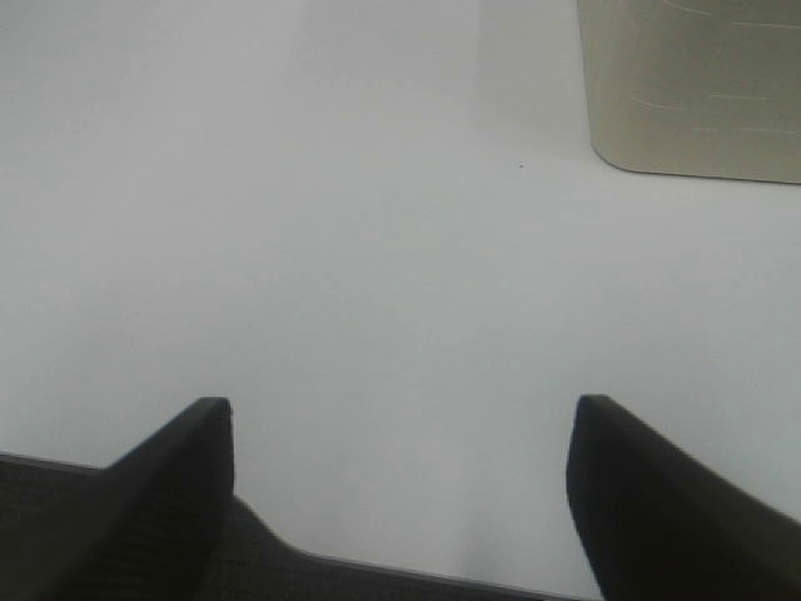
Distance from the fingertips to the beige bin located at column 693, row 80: 347 mm.
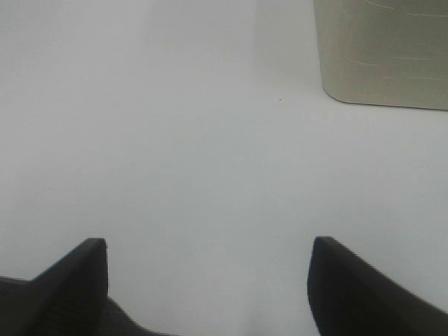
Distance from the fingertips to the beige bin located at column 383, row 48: 346 mm.
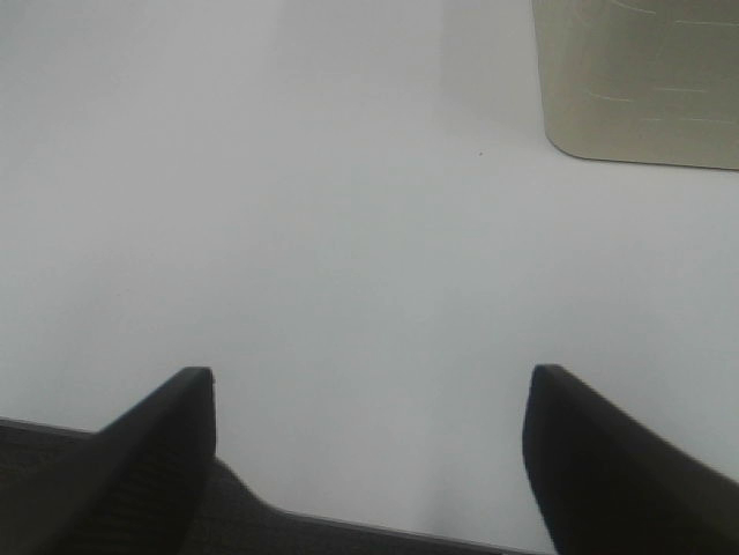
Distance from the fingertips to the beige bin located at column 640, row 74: 347 mm.
